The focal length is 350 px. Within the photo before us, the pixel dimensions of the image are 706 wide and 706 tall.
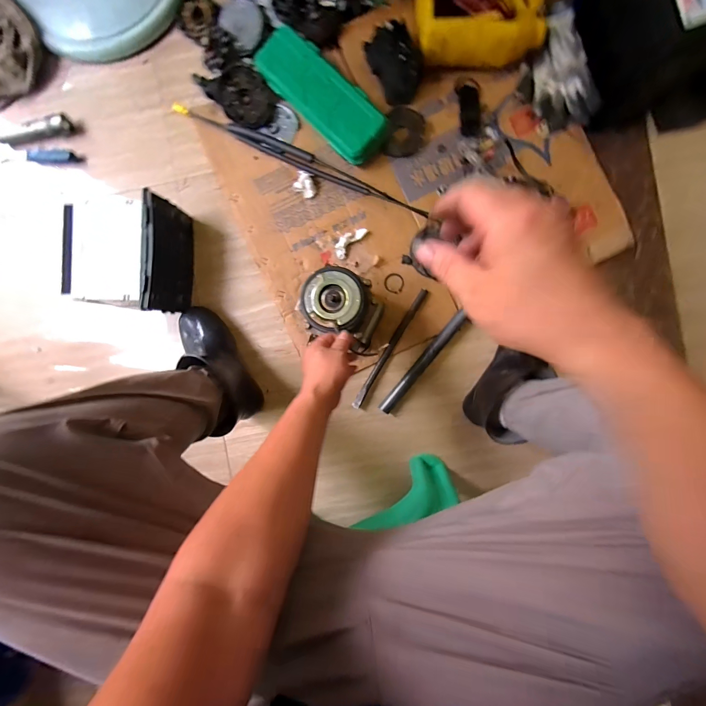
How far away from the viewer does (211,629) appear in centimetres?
22.6

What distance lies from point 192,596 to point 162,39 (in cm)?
102.5

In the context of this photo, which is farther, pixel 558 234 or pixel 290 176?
pixel 290 176

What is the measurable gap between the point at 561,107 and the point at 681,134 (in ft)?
0.862

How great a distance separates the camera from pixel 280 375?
0.731m

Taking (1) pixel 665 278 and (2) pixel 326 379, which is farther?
(1) pixel 665 278

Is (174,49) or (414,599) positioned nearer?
(414,599)

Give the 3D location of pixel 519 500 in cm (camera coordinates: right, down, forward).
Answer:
(16.2, 14.4, 33.8)

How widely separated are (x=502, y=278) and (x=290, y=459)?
260 millimetres

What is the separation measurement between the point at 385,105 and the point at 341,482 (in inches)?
30.82

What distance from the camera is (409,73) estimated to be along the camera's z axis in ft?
2.053

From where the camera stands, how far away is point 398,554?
0.358 metres

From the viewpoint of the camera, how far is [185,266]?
710mm

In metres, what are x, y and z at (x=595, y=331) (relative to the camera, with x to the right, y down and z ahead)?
(0.129, -0.011, 0.184)

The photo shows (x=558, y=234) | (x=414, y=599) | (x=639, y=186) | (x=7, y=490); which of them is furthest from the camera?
(x=639, y=186)

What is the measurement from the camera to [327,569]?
13.67 inches

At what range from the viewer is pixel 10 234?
3.250 feet

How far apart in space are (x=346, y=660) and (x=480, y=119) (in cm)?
85.1

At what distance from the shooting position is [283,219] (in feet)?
2.336

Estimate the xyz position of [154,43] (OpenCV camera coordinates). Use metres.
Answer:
(-0.434, -0.675, 0.758)

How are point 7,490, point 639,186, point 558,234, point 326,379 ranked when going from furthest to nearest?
point 639,186 → point 326,379 → point 7,490 → point 558,234

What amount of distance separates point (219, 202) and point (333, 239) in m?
0.255

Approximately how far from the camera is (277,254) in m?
0.713
